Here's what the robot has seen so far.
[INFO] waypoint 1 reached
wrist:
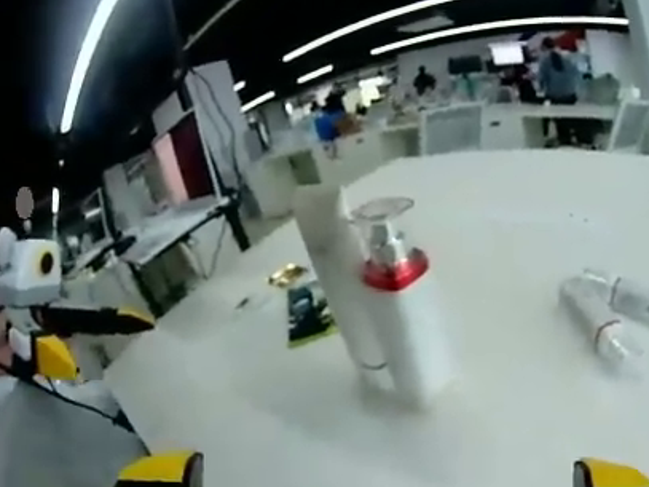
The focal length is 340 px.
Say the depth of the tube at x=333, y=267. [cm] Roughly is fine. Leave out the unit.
24
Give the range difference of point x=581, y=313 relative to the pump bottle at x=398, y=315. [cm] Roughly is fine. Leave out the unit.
3
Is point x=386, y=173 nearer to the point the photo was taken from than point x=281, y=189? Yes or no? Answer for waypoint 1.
yes
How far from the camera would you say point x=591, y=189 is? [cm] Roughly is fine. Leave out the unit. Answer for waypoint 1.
53
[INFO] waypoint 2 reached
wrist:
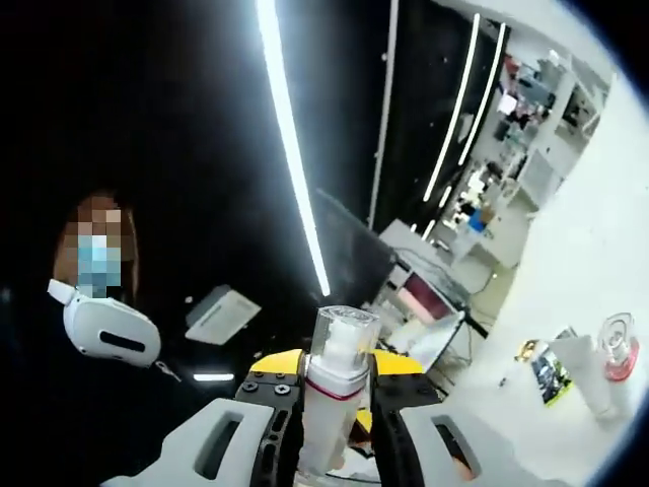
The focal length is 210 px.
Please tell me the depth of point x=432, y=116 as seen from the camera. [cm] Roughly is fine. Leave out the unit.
333
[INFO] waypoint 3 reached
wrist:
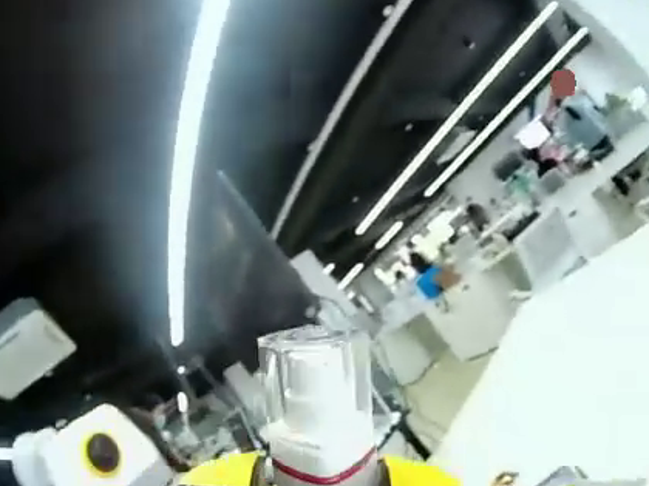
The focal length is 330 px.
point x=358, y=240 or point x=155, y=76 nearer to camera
point x=155, y=76
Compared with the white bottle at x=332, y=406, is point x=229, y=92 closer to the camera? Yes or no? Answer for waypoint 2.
no
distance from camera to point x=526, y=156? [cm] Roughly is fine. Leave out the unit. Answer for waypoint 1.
84
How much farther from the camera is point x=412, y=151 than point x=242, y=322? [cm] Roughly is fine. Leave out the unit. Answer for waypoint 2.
97
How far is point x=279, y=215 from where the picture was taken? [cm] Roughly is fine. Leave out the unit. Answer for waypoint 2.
257
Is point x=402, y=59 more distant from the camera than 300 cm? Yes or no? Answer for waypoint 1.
yes
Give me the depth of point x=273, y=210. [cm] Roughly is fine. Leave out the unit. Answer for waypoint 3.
401
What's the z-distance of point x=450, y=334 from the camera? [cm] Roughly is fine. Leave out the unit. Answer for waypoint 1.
31
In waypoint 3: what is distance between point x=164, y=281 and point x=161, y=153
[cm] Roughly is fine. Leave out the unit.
166
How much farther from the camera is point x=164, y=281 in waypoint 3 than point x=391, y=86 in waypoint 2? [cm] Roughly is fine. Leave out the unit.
103
